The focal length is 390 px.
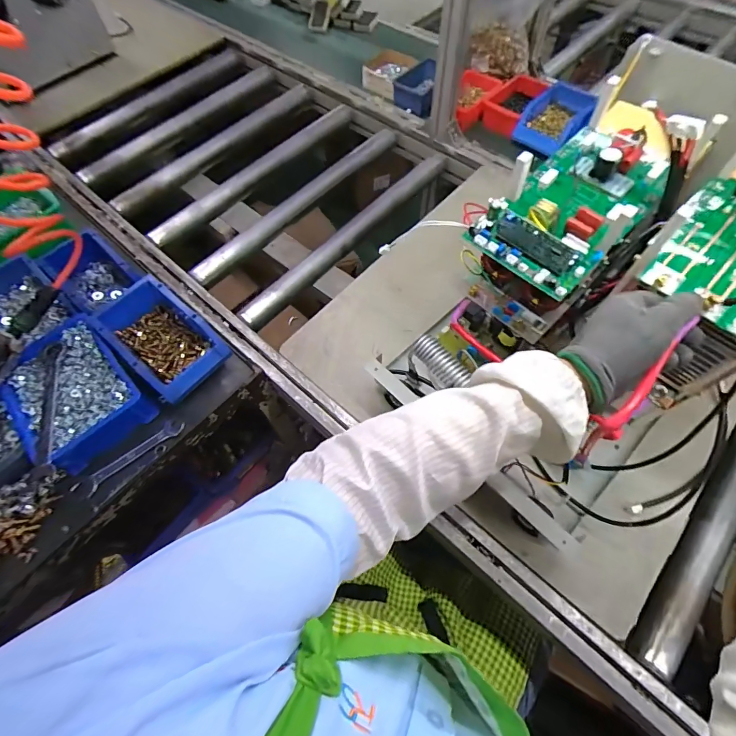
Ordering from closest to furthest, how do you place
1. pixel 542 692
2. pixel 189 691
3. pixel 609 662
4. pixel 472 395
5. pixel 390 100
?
pixel 189 691
pixel 472 395
pixel 609 662
pixel 542 692
pixel 390 100

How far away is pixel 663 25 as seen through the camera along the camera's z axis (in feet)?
3.90

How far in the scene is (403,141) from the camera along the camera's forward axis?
0.91 meters

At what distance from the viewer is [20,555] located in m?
0.50

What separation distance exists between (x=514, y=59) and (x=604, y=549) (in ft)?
3.23

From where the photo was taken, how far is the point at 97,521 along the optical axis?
20.37 inches

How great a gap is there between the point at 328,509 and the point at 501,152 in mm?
874

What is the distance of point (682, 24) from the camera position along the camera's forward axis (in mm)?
1110

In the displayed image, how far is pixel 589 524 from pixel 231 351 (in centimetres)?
54.6

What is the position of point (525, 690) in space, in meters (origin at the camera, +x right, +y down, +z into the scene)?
(0.218, 0.447, 0.543)

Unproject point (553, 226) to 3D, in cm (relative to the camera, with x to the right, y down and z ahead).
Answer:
(19.5, -14.8, 41.0)

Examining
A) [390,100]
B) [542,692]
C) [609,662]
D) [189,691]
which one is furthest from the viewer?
[390,100]

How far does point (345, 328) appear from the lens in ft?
2.11

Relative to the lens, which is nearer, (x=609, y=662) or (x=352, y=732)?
(x=352, y=732)

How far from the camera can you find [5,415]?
1.850ft

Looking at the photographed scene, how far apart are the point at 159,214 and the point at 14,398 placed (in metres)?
0.48

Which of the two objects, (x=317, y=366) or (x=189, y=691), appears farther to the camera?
(x=317, y=366)

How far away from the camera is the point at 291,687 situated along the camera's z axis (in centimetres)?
20.2

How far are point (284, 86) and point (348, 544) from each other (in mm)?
1176

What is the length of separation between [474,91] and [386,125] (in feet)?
0.70

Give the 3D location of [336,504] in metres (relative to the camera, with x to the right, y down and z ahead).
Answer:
(-0.022, 0.098, 0.280)

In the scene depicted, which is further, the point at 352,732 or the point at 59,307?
the point at 59,307

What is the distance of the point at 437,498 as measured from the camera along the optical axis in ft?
1.06
